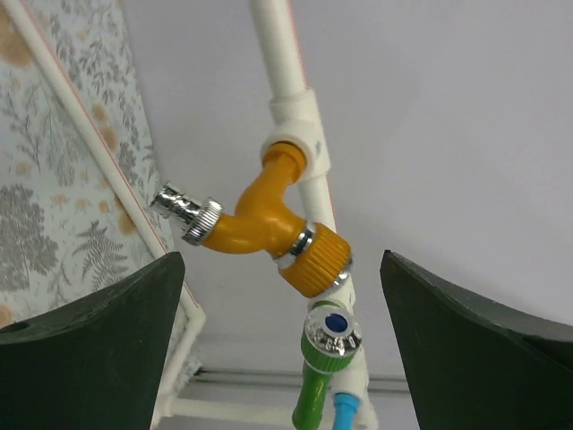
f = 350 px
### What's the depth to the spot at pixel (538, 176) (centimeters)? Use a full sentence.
The image puts the spot at pixel (538, 176) at a depth of 53.6cm.

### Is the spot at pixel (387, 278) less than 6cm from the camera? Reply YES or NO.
NO

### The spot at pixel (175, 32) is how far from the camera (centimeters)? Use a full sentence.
Seen from the camera, the spot at pixel (175, 32) lies at a depth of 63.1cm.

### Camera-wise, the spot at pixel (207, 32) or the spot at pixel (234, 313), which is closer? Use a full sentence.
In the comparison between the spot at pixel (207, 32) and the spot at pixel (234, 313), the closer to the camera is the spot at pixel (207, 32).

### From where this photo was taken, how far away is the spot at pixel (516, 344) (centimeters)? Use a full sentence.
The camera sees the spot at pixel (516, 344) at a depth of 6.3cm.

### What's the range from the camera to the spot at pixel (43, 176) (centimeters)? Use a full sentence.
The camera depth at the spot at pixel (43, 176) is 46.6cm.

